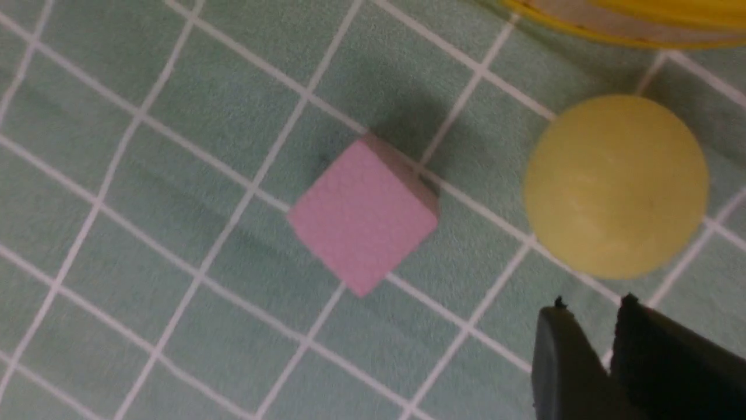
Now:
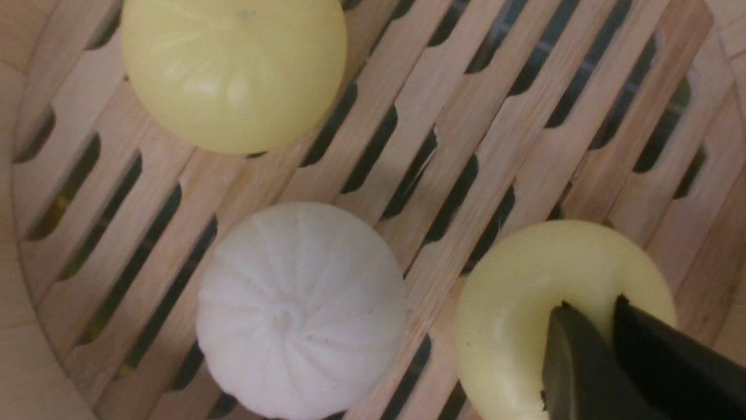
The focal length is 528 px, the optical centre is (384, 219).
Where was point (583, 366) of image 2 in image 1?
on the gripper
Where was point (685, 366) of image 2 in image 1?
on the gripper
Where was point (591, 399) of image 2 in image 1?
on the gripper
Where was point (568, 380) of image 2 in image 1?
on the gripper
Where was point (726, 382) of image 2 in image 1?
on the gripper
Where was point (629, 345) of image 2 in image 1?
on the gripper
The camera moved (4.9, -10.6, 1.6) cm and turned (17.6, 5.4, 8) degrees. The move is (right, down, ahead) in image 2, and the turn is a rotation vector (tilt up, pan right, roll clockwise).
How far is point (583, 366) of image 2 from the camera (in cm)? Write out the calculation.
Same point in image 1: it moves with the camera, so can't triangulate
Depth by eye ≈ 9.1 cm
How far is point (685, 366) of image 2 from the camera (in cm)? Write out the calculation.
Same point in image 1: it moves with the camera, so can't triangulate
Depth by eye ≈ 9.7 cm
